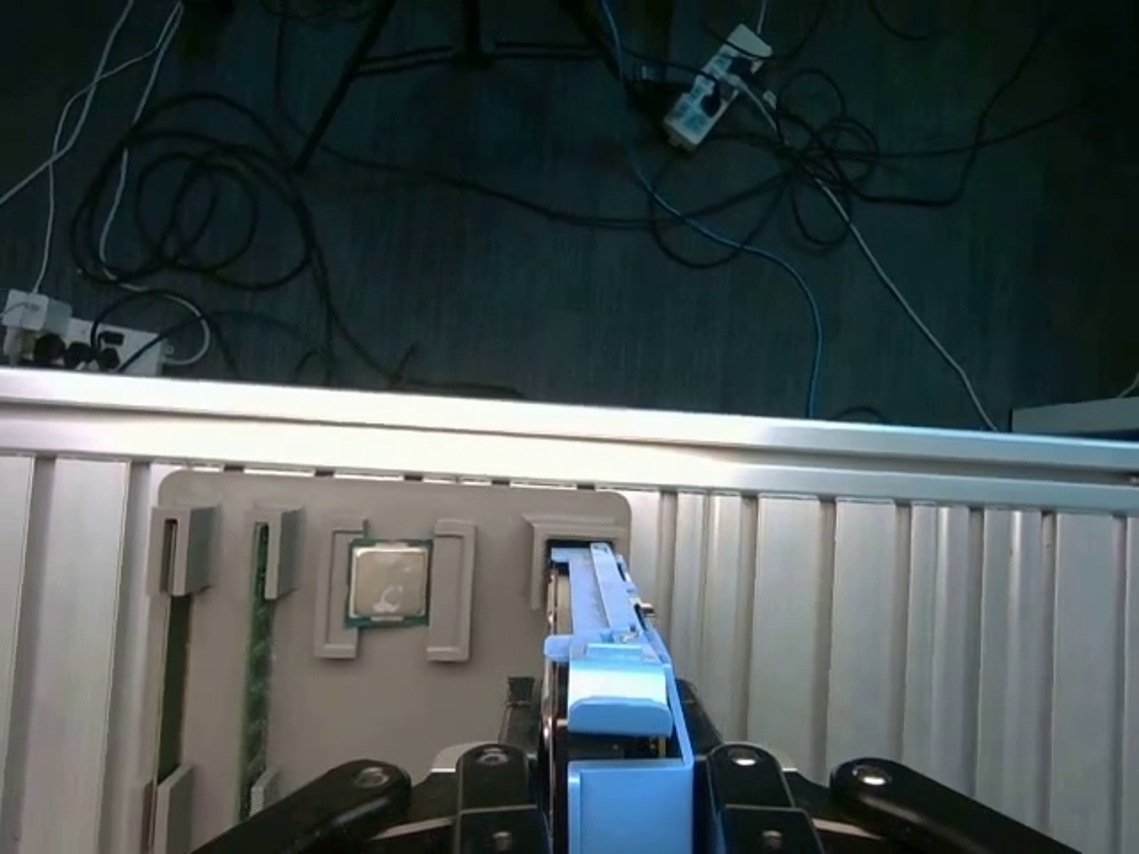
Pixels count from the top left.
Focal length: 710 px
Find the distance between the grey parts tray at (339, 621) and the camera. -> ~300 mm
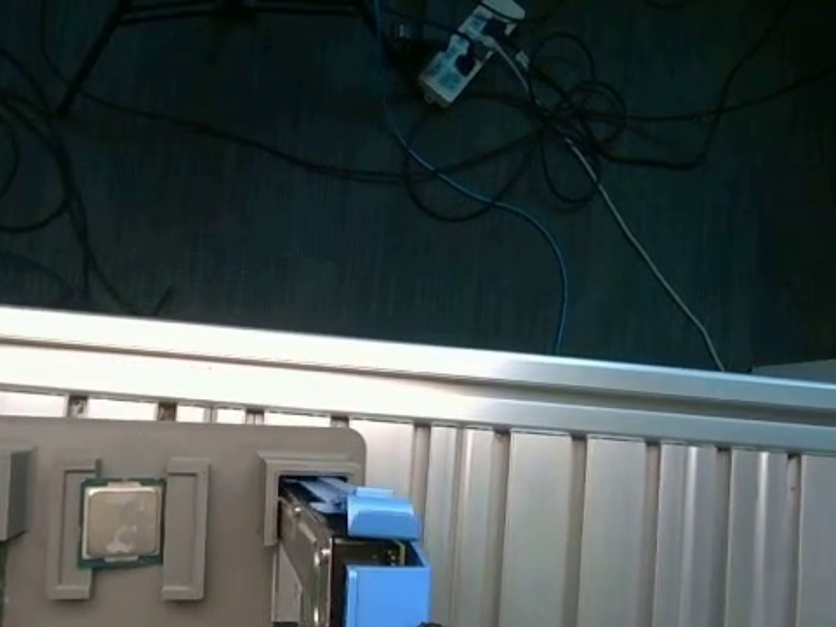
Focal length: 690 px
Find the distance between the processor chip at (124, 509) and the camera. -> ~293 mm
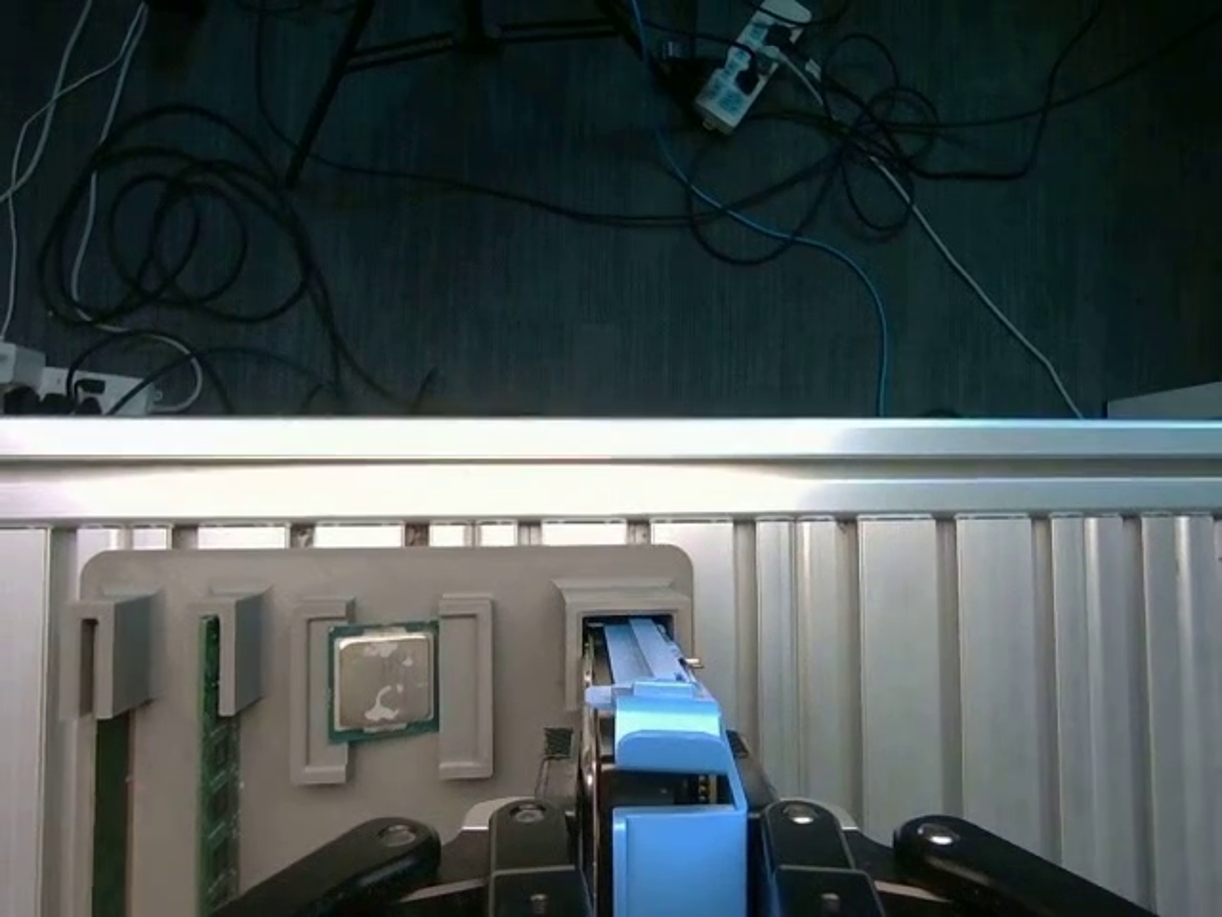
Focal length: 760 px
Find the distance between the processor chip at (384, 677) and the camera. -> ~251 mm
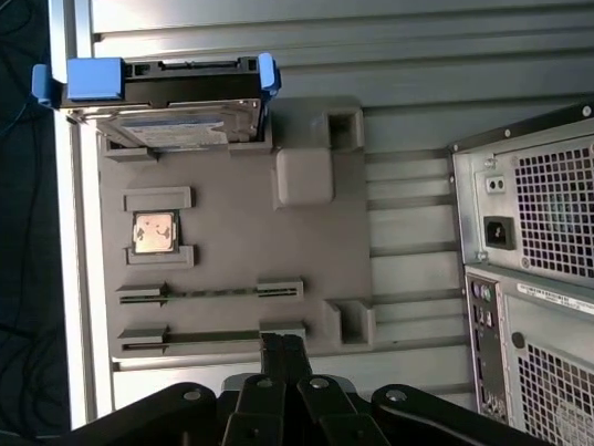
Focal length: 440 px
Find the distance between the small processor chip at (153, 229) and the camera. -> ~351 mm
